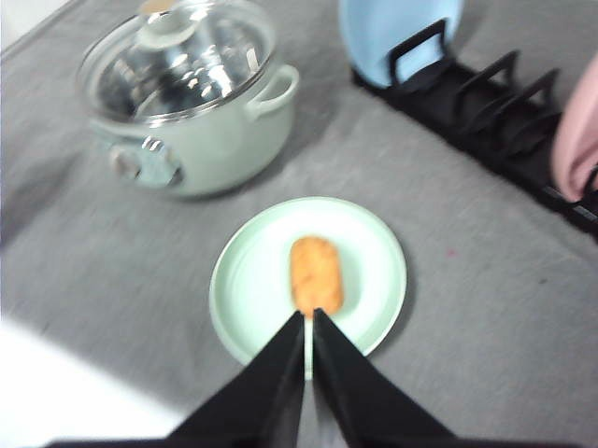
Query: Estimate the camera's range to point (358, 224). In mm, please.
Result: 470
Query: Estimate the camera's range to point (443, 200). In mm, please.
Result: 494
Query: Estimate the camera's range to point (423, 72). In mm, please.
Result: 597
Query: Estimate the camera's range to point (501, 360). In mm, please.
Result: 384
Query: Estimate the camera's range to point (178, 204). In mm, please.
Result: 543
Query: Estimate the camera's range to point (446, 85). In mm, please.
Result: 596
